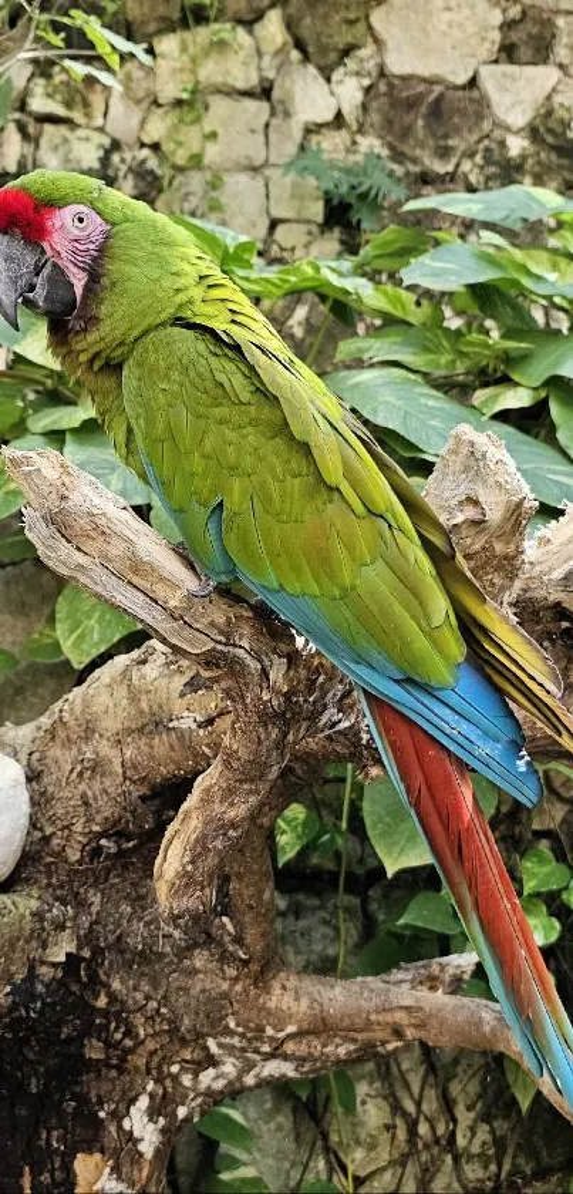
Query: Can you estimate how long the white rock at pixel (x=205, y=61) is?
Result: Looks like 0.14 meters.
